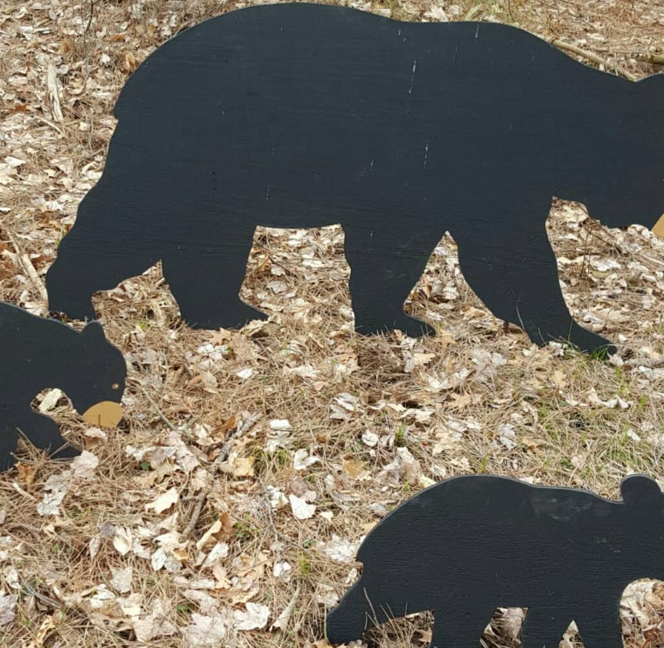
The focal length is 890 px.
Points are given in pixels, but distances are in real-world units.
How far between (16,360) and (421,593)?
1.77 m

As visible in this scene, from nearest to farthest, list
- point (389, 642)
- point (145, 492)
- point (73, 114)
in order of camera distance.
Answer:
1. point (389, 642)
2. point (145, 492)
3. point (73, 114)

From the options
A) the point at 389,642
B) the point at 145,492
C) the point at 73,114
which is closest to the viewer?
the point at 389,642

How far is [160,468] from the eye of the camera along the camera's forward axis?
146 inches

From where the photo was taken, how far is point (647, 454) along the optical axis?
3.95 m

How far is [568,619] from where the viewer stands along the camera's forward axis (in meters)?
2.79

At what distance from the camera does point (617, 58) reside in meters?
7.81

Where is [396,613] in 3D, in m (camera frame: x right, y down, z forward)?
(0.19, 0.88, 2.78)

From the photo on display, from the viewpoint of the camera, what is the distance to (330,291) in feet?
16.5

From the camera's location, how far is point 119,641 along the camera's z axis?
117 inches

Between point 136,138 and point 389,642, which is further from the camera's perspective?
point 136,138

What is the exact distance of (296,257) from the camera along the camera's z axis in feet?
17.6

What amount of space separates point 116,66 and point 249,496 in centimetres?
448

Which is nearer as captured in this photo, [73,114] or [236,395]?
[236,395]

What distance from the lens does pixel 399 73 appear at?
3976 millimetres

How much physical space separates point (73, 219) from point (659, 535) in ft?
13.1

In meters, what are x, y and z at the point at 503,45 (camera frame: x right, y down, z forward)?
(0.77, -1.24, 3.99)

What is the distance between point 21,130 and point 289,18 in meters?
3.06

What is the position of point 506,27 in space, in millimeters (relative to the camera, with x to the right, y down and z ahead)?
(780, -1326, 3987)

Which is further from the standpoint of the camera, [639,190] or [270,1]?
[270,1]

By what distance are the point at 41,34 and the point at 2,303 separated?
461 cm

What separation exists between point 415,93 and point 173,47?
3.63 feet

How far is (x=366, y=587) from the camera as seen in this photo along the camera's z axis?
2.77m
